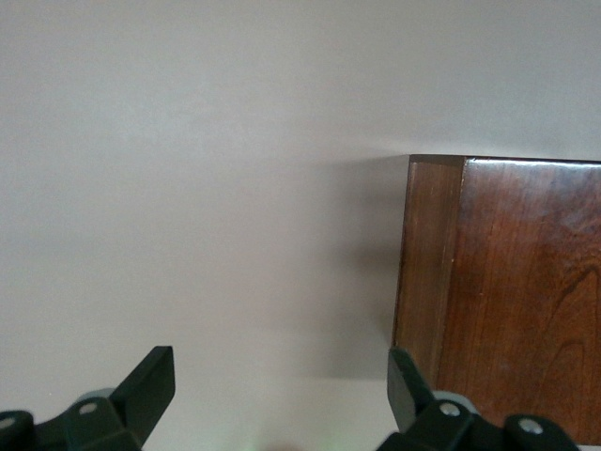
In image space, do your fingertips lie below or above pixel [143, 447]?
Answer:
above
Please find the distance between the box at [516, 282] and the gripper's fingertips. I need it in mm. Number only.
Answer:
348
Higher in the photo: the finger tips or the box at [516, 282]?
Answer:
the box at [516, 282]
